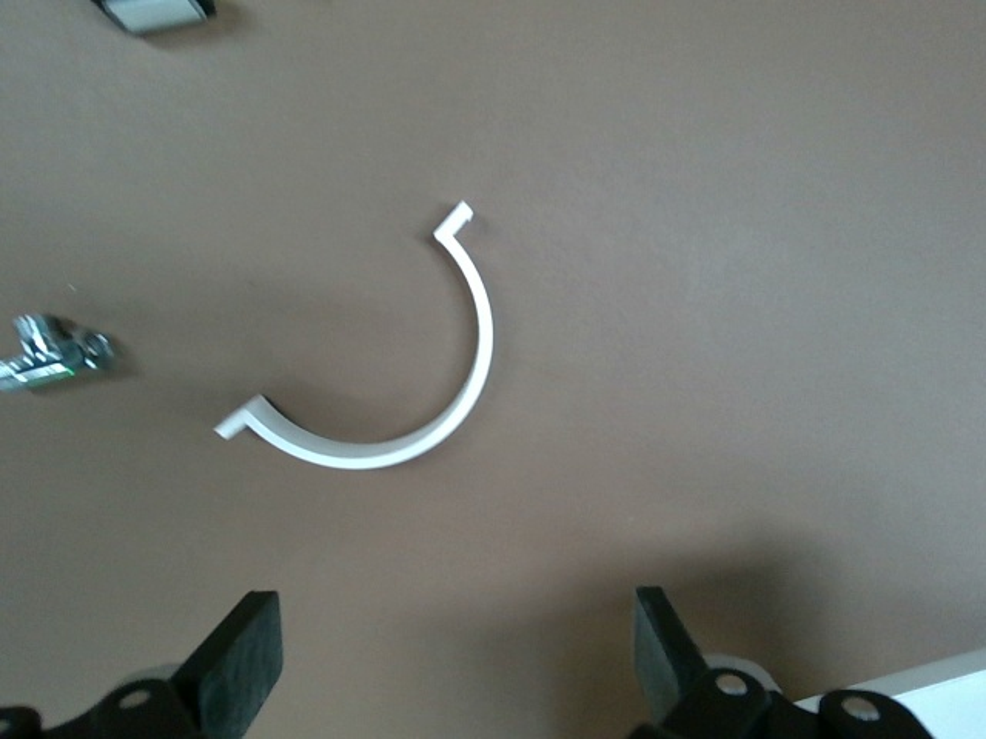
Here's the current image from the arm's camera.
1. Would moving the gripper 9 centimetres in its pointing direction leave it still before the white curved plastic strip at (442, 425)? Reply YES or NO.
YES
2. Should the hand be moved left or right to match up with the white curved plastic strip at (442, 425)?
left
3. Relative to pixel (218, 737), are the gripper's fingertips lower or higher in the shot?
higher
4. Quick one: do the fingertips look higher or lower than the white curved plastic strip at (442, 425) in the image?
lower
